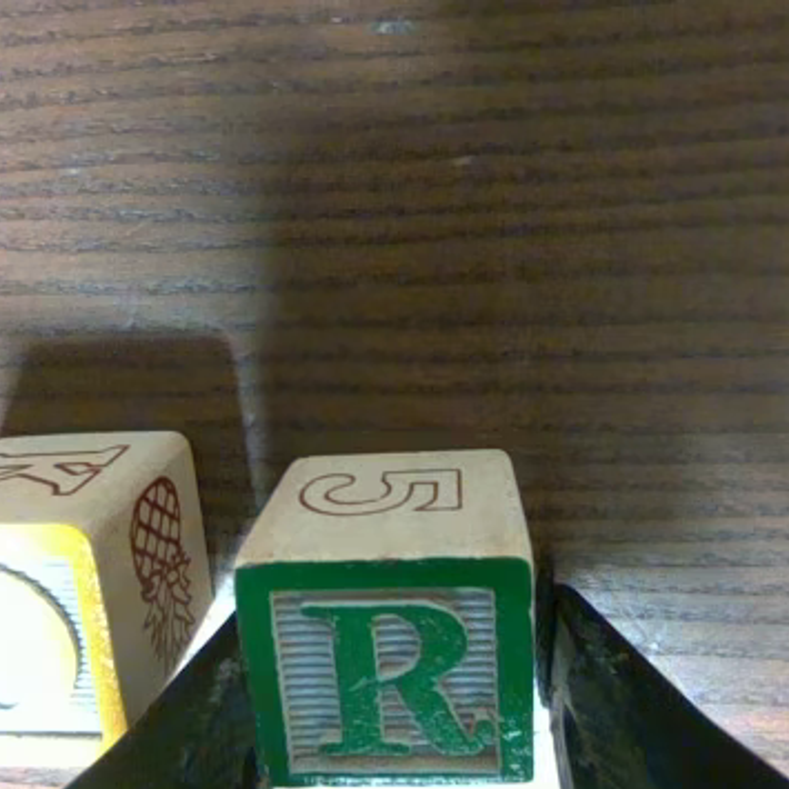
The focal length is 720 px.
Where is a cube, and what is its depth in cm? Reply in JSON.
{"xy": [385, 554], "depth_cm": 7.1}
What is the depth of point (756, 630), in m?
0.101
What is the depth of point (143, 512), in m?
0.083
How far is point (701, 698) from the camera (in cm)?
10.5
